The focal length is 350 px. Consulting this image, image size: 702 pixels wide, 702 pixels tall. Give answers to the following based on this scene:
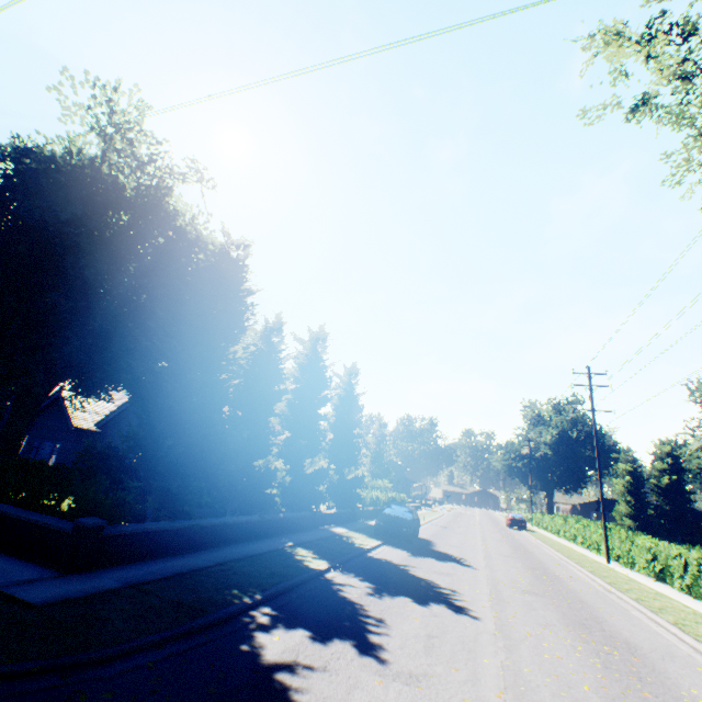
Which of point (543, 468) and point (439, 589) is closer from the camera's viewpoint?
point (439, 589)

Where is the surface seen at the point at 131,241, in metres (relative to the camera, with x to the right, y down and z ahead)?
(-8.27, -4.10, 13.20)

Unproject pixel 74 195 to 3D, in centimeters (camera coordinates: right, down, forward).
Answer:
(-793, -444, 1005)

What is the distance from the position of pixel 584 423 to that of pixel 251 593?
252ft

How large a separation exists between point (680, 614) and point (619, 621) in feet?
10.2

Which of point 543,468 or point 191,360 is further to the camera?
point 543,468

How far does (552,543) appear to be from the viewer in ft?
90.1

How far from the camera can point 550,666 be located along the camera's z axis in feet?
19.7

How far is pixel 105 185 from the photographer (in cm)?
1177

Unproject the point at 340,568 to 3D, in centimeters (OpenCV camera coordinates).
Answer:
(-30, 625, 1007)

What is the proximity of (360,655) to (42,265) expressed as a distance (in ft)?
43.0

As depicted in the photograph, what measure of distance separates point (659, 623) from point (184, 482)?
13642 millimetres

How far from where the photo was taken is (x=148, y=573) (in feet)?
24.3

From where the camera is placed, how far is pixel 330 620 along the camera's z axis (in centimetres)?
662

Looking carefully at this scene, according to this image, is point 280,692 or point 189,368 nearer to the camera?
point 280,692

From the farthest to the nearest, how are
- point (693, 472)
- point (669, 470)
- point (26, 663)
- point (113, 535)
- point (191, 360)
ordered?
point (693, 472)
point (669, 470)
point (191, 360)
point (113, 535)
point (26, 663)

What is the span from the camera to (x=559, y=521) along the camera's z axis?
34625 millimetres

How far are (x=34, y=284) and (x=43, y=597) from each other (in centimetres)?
1095

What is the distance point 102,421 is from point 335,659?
2192 centimetres

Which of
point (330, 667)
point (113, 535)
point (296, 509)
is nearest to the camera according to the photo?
point (330, 667)

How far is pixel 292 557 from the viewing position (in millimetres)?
10547

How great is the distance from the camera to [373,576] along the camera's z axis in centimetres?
1023

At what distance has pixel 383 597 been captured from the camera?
8.43 metres
